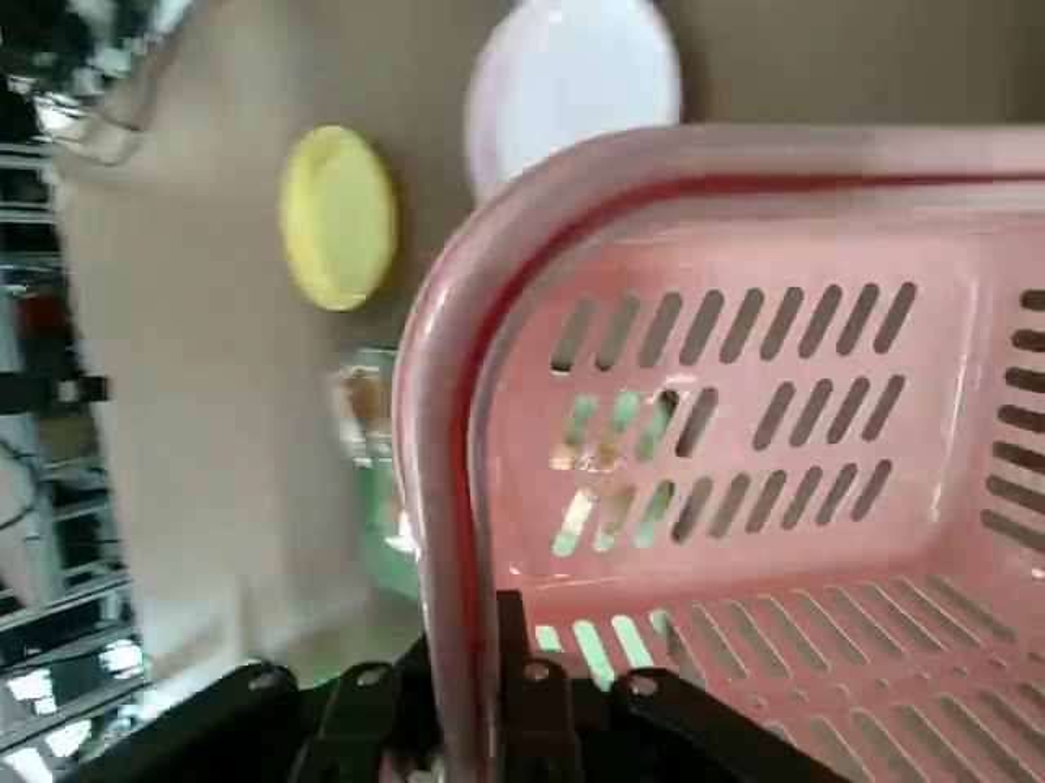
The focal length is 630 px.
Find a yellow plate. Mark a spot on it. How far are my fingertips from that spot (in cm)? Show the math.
Where the fingertips would meet: at (490, 615), depth ≈ 15.6 cm
Yellow plate: at (338, 204), depth ≈ 65.8 cm
Ahead = object depth − fingertip depth = 65.8 − 15.6 = 50.2 cm
Right of the fingertips ≈ -18.5 cm
Down from the fingertips ≈ -25.3 cm
Total distance = √(ahead² + right² + down²) = √(50.2² + (-18.5)² + (-25.3)²) = 59.2 cm
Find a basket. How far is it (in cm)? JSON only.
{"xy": [818, 545], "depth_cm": 30.9}
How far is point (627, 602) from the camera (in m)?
0.292
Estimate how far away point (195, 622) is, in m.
1.156
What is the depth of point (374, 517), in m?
0.706
